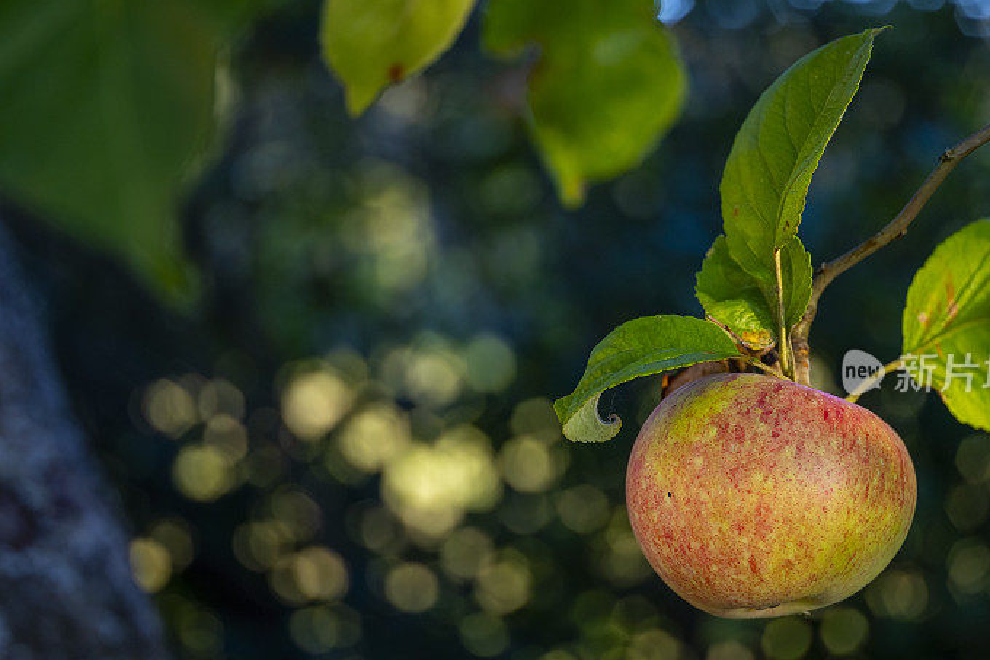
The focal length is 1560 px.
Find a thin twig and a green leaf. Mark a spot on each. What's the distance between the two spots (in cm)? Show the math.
Thin twig: pixel (781, 318), depth ≈ 39.0 cm
Green leaf: pixel (786, 147), depth ≈ 35.9 cm
Gap in the image plane ≈ 3.8 cm
Depth gap = 39.0 - 35.9 = 3.1 cm
Total distance = √(gap in the image plane² + depth gap²) = √(3.8² + 3.1²) = 4.9 cm
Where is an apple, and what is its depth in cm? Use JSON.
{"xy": [766, 494], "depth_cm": 38.0}
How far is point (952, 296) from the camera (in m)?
0.420
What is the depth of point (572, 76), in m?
0.515
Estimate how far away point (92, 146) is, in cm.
25.3
